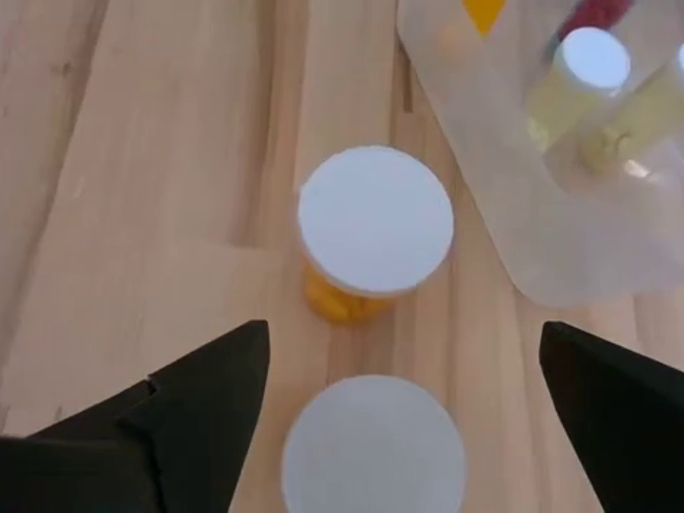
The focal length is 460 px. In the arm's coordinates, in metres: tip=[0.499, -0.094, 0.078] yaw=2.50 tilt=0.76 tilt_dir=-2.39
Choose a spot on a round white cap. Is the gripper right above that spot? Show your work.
Round white cap: pixel (593, 56)
Where the gripper would land: (360, 379)
Gap right in the picture ~ 0.073 m
Gap up in the picture ~ 0.107 m
Picture right, in the arm's axes = (cos(yaw), sin(yaw)) = (cos(2.50), sin(2.50)) = (-0.801, 0.598)
Picture up, in the arm's axes = (-sin(yaw), cos(yaw)) = (-0.598, -0.801)
Move = gap right * picture right + gap up * picture up = 0.073 * (-0.801, 0.598) + 0.107 * (-0.598, -0.801) = (-0.122, -0.042) m
New position = tip + move = (0.499, -0.094) + (-0.122, -0.042) = (0.377, -0.136) m
Distance to move = sqrt((-0.122)**2 + (-0.042)**2) = 0.129 m
Lined up (within 0.02 m)? 0.129 >= 0.02, so no
